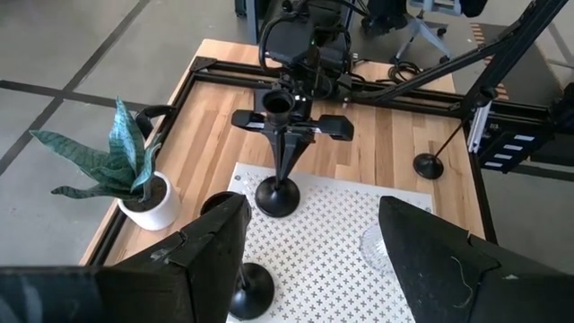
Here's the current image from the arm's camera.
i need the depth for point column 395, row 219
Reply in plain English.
93 millimeters, roughly.
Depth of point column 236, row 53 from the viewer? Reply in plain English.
Depth: 872 millimeters.
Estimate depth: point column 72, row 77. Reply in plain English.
The depth is 2012 millimeters.
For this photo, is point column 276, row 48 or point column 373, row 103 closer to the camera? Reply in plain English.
Point column 276, row 48, it seems.
